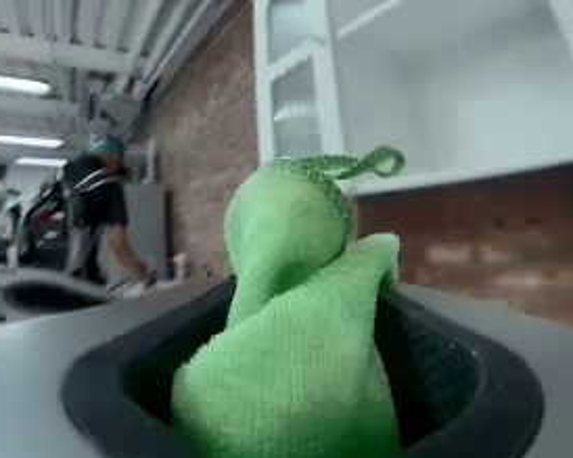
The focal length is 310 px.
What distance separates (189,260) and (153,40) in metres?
1.768

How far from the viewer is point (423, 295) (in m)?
0.099

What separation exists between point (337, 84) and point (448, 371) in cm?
58.4

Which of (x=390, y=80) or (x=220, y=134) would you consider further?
(x=220, y=134)

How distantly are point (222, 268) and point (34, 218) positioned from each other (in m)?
1.031

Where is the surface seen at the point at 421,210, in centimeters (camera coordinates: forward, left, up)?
(80.0, -35.3, 3.7)

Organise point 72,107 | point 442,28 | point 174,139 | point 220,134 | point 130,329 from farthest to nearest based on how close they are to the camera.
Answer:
point 72,107
point 174,139
point 220,134
point 442,28
point 130,329

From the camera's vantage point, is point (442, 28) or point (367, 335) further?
point (442, 28)

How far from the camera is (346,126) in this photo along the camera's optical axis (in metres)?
0.571

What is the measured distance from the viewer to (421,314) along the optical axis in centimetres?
8.9

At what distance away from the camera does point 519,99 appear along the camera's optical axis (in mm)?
488

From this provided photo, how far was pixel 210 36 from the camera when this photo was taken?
1.883 meters

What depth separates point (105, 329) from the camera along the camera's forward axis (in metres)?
0.075

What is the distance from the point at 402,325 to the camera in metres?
0.093

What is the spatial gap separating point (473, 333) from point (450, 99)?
2.274 ft

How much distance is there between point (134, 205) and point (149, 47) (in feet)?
4.475

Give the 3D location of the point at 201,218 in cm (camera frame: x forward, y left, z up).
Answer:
(213.5, 56.8, 5.7)

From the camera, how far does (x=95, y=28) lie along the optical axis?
2.238 metres

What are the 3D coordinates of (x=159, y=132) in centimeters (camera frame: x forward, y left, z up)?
(299.0, 129.9, 91.4)

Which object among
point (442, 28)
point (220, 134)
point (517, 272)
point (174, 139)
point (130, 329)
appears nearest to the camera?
point (130, 329)

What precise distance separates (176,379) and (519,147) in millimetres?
670

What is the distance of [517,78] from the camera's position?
481 mm
